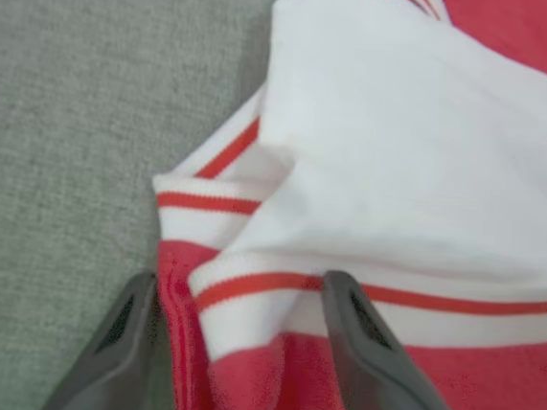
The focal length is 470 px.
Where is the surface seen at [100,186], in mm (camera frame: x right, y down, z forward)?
(-39, -4, 104)

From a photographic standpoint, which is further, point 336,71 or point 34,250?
point 336,71

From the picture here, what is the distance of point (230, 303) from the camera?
0.305 ft

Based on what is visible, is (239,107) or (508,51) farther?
(508,51)

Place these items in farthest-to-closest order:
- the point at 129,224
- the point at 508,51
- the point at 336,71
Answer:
the point at 508,51, the point at 336,71, the point at 129,224

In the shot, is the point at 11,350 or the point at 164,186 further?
the point at 164,186

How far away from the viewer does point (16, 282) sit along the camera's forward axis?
0.090 metres

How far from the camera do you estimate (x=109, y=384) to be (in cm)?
7.0

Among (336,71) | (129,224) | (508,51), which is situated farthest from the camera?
(508,51)

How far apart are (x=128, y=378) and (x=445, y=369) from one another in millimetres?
80

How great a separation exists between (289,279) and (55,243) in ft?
0.164

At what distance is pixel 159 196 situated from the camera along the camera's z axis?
0.349 ft

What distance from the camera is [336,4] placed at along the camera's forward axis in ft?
0.472

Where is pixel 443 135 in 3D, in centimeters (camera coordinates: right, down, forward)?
(4.7, -1.9, 13.8)

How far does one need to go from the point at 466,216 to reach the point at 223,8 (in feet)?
0.295

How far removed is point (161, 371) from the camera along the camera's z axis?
0.095 metres

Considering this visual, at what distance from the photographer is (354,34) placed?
141 mm

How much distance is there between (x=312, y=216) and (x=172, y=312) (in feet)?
0.113

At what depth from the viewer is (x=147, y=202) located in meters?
0.108

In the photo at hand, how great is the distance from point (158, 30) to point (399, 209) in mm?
79

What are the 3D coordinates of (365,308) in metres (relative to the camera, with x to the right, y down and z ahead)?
(0.017, 0.020, 0.091)

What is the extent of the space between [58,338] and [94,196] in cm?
3.1

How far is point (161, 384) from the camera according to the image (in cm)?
9.5
